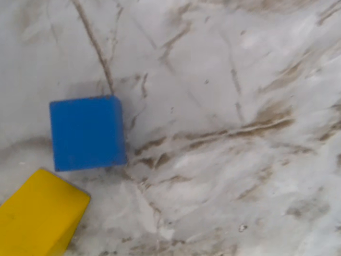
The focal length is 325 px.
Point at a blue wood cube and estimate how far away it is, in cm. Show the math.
Location: (87, 134)
Endpoints: (51, 136), (123, 129)
Apparent span = √((123 - 51)² + (136 - 129)²) = 72 px
Real span ≈ 3.2 cm
Depth = focal length × real span / apparent span = 325 × 3.2 / 72 = 14.4 cm
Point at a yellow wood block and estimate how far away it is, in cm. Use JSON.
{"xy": [30, 237], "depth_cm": 13.7}
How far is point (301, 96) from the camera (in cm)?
16.0
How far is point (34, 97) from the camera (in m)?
0.162
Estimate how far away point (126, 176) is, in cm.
16.0
